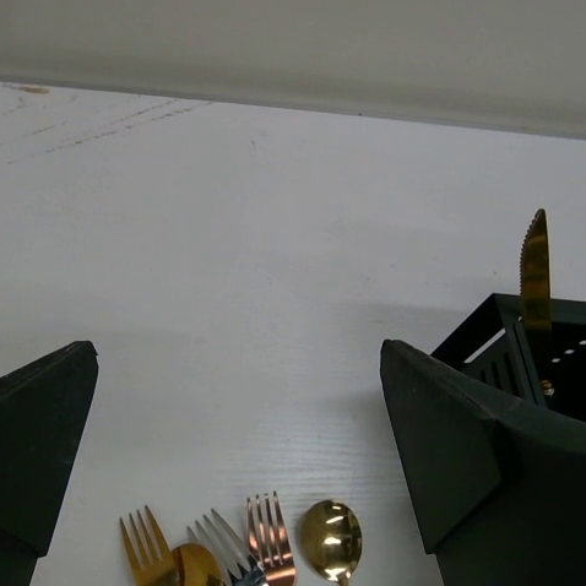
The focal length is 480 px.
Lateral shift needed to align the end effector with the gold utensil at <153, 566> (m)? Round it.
0.05 meters to the left.
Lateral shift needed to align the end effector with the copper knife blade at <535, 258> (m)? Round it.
0.15 meters to the right.
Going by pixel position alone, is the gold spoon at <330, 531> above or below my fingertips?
Below.
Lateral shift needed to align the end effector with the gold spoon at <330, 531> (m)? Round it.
0.05 meters to the right.
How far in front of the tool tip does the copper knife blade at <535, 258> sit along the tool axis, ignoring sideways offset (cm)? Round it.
8 centimeters.
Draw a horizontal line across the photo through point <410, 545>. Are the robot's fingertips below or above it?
Above.
